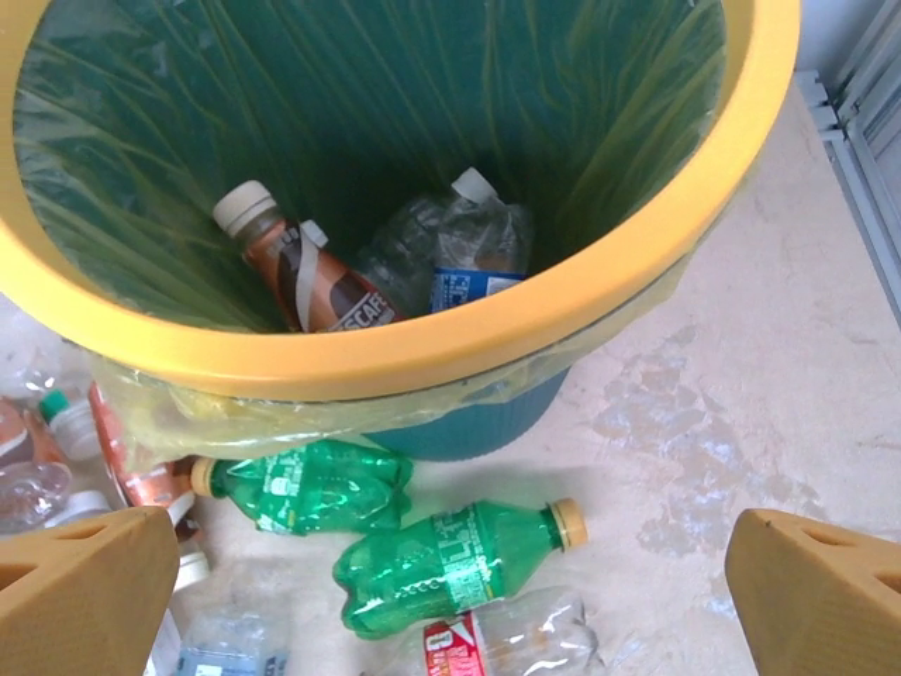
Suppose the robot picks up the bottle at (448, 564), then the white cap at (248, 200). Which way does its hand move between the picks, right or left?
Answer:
Left.
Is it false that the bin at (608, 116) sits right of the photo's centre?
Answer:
No.
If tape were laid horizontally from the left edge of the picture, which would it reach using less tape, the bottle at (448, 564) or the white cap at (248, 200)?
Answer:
The white cap.
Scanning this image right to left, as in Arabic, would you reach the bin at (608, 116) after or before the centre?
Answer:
Before.
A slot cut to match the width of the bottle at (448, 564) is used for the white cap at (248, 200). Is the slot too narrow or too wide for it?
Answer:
Too wide.
